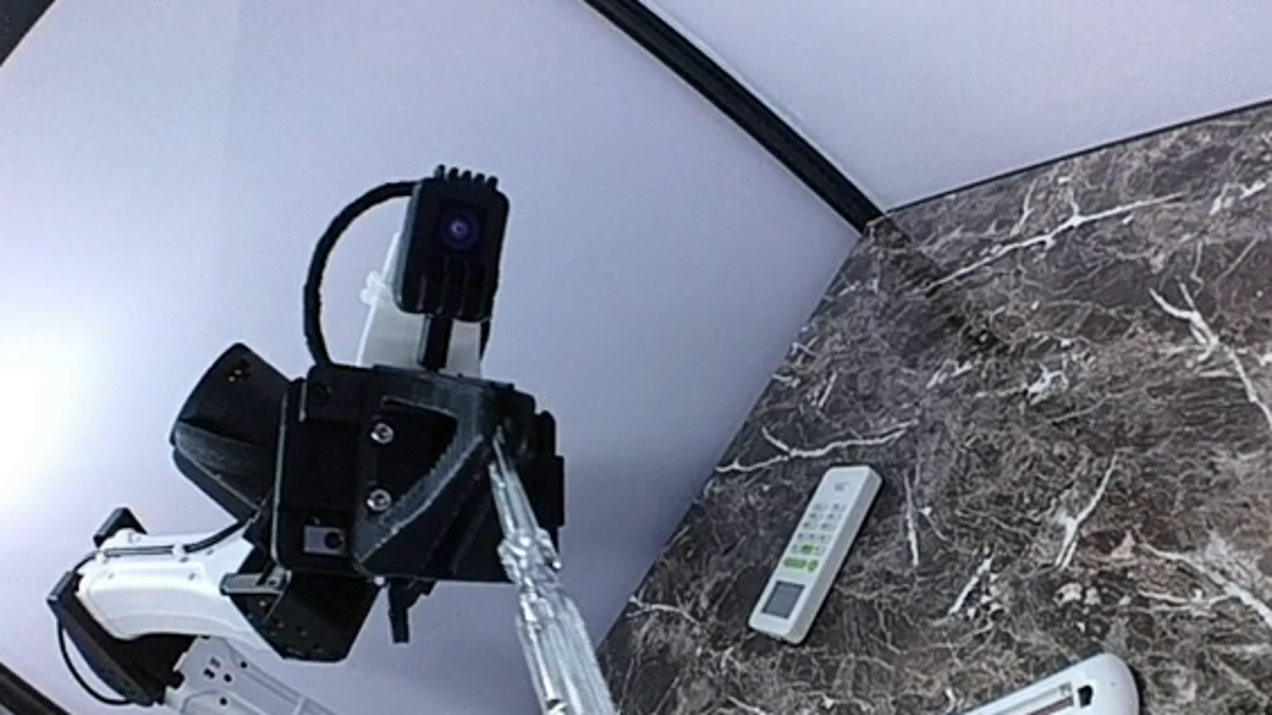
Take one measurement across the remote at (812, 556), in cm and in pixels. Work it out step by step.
True size: about 14.1 cm
Endpoints: (773, 636), (859, 465)
Apparent size = sqrt((859 - 773)^2 + (636 - 465)^2) = 191 px
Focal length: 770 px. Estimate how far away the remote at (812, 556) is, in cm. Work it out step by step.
Distance from the camera = focal length * true size / apparent size = 770 * 14.1 / 191 = 56.8 cm
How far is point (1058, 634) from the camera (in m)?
0.342
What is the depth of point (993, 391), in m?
0.501
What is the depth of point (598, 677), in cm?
14.0
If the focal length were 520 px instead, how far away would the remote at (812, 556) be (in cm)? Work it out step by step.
Distance from the camera = focal length * true size / apparent size = 520 * 14.1 / 191 = 38.4 cm
